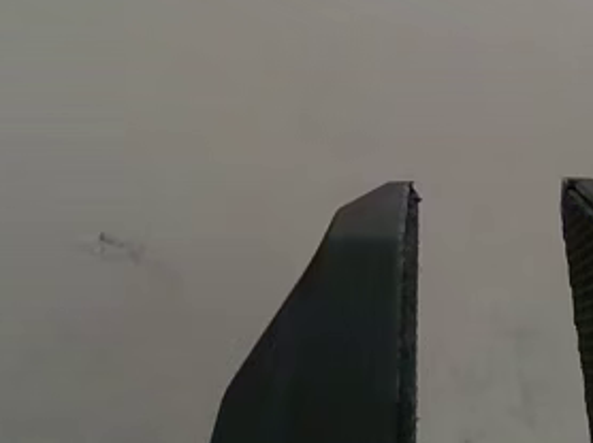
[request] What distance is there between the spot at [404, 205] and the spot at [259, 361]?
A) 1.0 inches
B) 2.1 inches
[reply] A
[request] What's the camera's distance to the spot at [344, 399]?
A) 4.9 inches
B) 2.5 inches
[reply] B
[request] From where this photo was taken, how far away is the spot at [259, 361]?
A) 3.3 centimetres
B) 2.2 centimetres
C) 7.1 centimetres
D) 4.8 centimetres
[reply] C
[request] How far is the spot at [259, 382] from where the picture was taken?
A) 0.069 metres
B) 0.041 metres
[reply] A
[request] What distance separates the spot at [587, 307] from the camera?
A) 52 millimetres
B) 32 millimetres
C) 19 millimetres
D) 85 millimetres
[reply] D
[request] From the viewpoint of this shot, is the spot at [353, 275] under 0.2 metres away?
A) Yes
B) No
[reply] A
